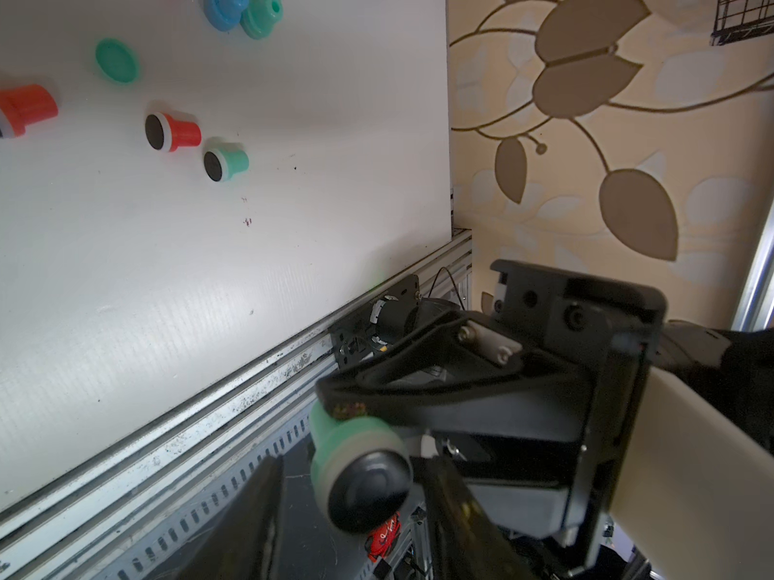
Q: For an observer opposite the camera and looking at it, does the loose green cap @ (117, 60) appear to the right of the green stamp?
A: yes
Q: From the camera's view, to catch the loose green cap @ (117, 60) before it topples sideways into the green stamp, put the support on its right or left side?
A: right
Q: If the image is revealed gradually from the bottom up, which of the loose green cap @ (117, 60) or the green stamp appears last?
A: the loose green cap
